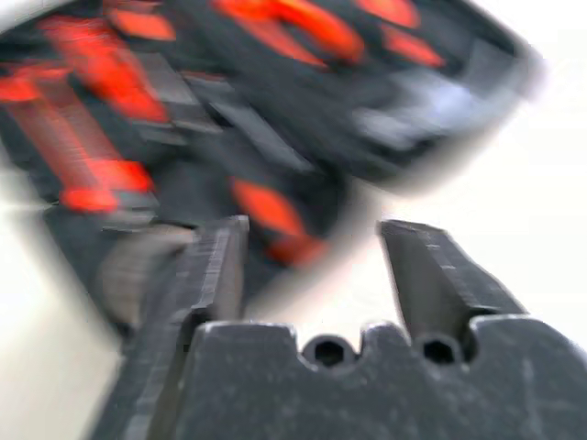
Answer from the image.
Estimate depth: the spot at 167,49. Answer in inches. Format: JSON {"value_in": 9.1}
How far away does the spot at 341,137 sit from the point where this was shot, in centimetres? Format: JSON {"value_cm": 20.2}
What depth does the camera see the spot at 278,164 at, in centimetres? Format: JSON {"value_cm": 20.1}
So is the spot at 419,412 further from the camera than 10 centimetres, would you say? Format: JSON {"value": false}
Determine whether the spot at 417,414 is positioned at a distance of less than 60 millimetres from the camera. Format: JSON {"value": true}
